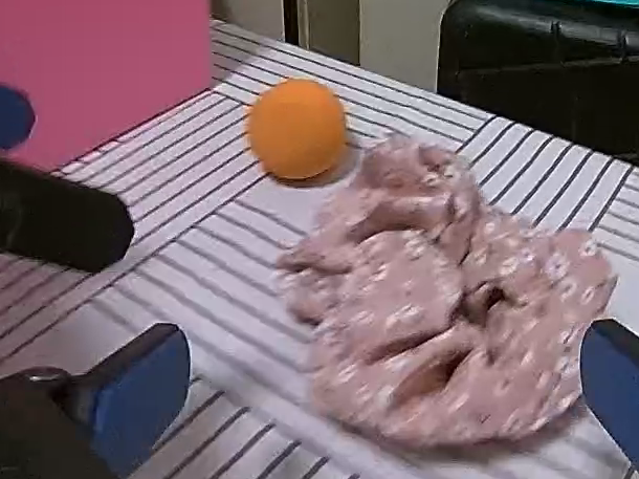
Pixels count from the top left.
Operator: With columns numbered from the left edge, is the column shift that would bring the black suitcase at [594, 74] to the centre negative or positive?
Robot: Negative.
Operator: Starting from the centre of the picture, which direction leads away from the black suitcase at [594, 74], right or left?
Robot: Left.
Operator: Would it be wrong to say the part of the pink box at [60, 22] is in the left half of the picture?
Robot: No.
